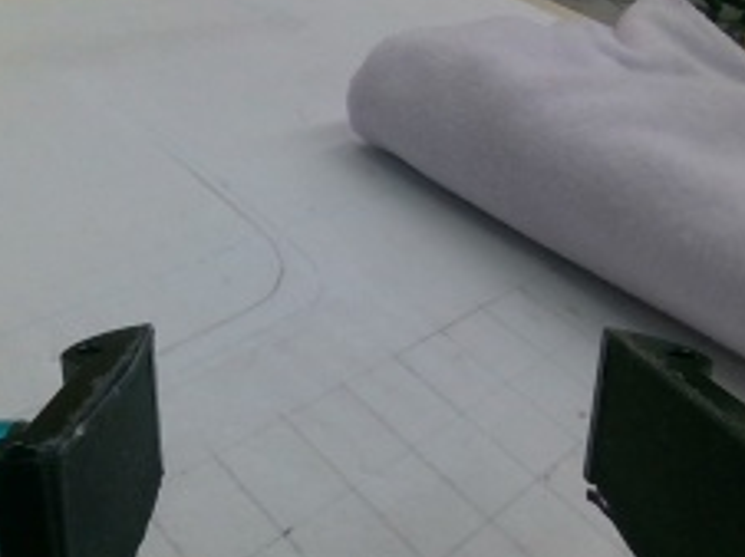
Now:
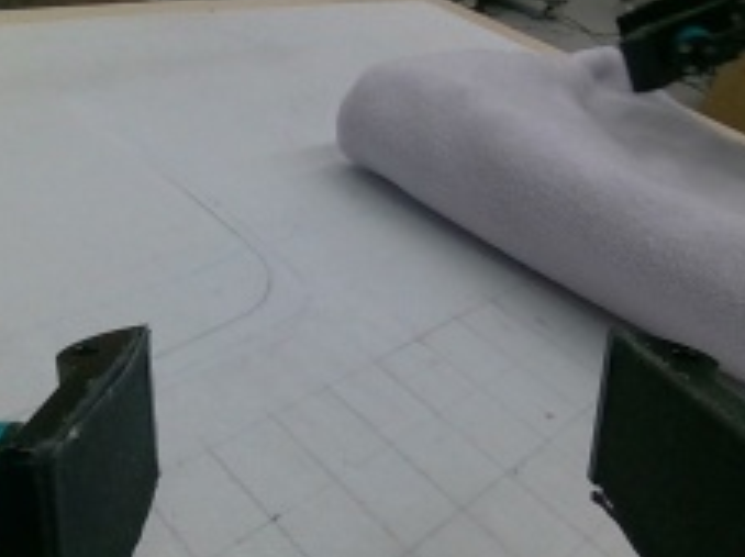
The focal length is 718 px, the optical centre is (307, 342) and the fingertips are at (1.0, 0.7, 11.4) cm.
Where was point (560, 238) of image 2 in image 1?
[591, 224]
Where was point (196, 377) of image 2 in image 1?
[202, 375]
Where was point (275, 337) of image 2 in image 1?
[287, 331]
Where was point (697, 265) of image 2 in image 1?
[738, 264]
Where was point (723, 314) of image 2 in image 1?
out of view
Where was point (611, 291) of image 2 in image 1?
[646, 284]
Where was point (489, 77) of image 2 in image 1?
[509, 48]
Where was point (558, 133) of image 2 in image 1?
[582, 113]
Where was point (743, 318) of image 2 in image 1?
out of view
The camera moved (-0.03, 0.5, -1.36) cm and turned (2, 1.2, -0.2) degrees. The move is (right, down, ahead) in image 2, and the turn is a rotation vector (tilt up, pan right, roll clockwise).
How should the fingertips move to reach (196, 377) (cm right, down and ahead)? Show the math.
In image 1: (202, 375)
Lens distortion: small
With the camera's turn undone = (202, 375) rotated by (-2, -1.2, 0.2) degrees = (186, 400)
Parallax in y = 400 - 377 = 23 px
Pixels from centre = 400 - 342 = 58 px
Depth = (focal length * move down - pixels from centre * move ahead) / parallax = (718 * 0.5 - 58 * (-1.36)) / 23 = (359 - (-78.88)) / 23 = 437.88 / 23 = 19.0 cm
Right of the camera = (x - centre x) * depth / focal length = (196 - 307) * 19.0 / 718 = -2.9 cm
Down from the camera = (y - centre y) * depth / focal length = (377 - 342) * 19.0 / 718 = 0.9 cm
From the fingertips = (right, down, depth) - fingertips = (-2.9, 0.9, 19.0) - (1.0, 0.7, 11.4) = (-3.9, 0.2, 7.6) cm
Between the fingers? no
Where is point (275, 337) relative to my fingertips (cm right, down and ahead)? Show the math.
In image 1: (287, 331)
Lens distortion: small
With the camera's turn undone = (287, 331) rotated by (-2, -1.2, 0.2) degrees = (272, 356)
Parallax in y = 356 - 337 = 19 px
Pixels from centre = 356 - 342 = 14 px
Depth = (focal length * move down - pixels from centre * move ahead) / parallax = (718 * 0.5 - 14 * (-1.36)) / 19 = (359 - (-19.04)) / 19 = 378.04 / 19 = 19.9 cm
Right of the camera = (x - centre x) * depth / focal length = (275 - 307) * 19.9 / 718 = -0.9 cm
Down from the camera = (y - centre y) * depth / focal length = (337 - 342) * 19.9 / 718 = -0.1 cm
From the fingertips = (right, down, depth) - fingertips = (-0.9, -0.1, 19.9) - (1.0, 0.7, 11.4) = (-1.9, -0.8, 8.5) cm
Between the fingers? no
